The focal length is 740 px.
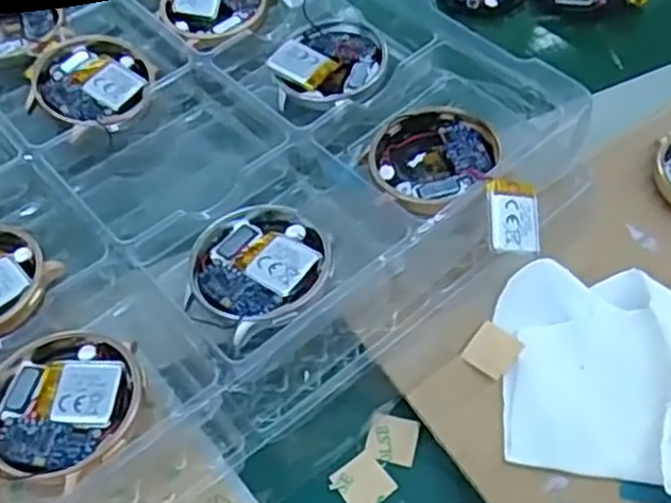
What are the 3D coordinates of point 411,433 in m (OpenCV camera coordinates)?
(0.024, 0.057, 0.233)

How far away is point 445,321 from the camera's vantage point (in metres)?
0.242

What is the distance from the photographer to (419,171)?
0.842 feet

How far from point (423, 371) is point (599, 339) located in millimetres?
57

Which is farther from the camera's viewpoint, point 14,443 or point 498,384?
point 498,384

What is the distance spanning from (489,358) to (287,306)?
6.7 centimetres

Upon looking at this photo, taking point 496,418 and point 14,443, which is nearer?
point 14,443

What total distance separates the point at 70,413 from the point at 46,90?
13.7 centimetres

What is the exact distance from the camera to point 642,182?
0.279m

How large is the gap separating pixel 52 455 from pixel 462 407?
11.8cm

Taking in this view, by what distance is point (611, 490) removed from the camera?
8.44 inches

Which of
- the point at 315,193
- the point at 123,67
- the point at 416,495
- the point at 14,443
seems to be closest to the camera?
the point at 14,443

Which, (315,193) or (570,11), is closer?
(315,193)

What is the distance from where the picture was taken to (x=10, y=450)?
198mm

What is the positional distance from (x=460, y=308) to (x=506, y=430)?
0.042 metres

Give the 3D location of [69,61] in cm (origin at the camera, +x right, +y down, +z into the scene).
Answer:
(-10.4, -7.4, 29.2)

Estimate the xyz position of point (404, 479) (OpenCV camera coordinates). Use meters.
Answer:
(0.021, 0.069, 0.225)

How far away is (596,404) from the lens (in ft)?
0.740

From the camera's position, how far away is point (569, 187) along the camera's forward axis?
0.251m

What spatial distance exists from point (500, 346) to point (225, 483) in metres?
0.095

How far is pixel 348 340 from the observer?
0.243 meters

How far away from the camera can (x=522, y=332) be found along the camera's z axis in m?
0.238

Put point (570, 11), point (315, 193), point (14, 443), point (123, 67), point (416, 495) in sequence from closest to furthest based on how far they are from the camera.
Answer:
point (14, 443), point (416, 495), point (315, 193), point (123, 67), point (570, 11)
